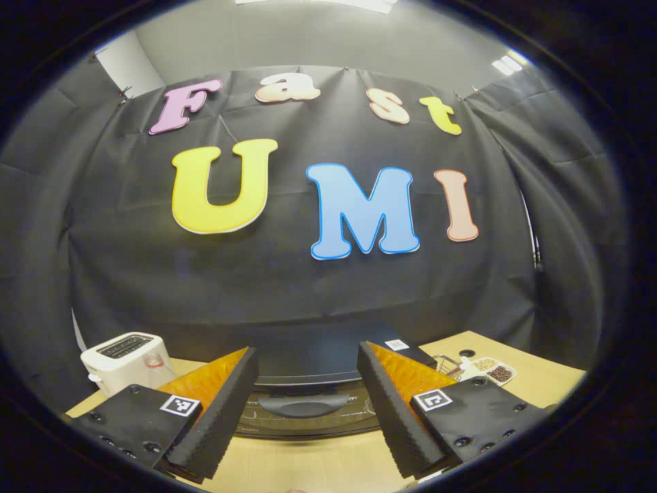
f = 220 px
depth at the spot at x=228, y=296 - 0.567 metres
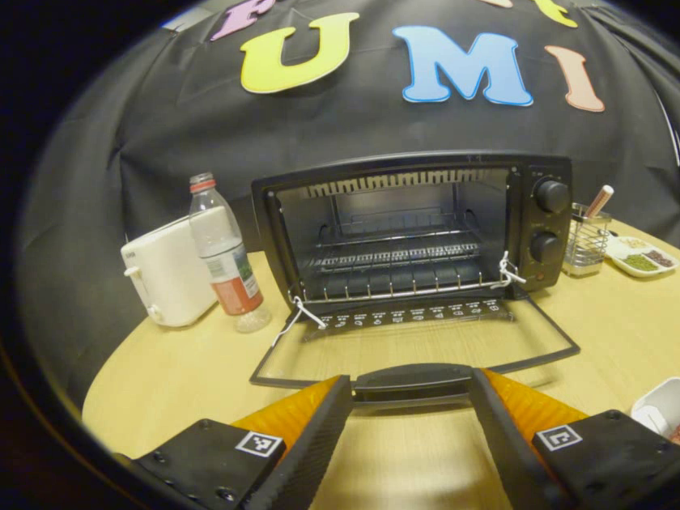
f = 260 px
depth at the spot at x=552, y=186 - 0.181 metres
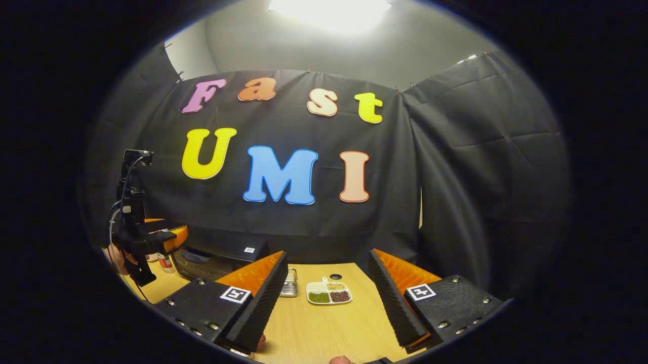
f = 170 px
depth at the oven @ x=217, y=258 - 0.346 metres
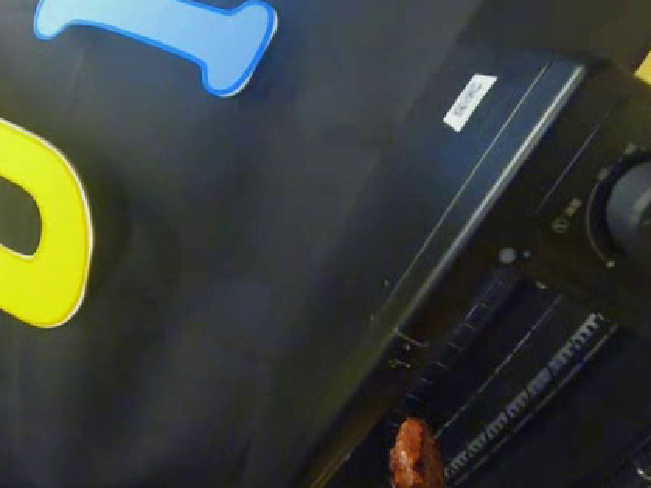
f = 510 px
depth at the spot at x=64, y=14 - 0.437 metres
